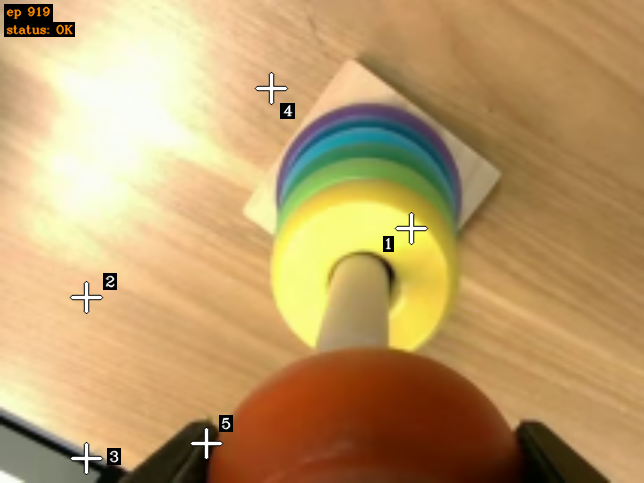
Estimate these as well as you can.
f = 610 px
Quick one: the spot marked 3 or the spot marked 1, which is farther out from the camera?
the spot marked 3

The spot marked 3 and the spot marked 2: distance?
about 12.7 cm

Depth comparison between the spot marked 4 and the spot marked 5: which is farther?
the spot marked 4

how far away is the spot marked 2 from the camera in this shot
about 31.7 cm

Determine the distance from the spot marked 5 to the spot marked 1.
about 8.8 cm

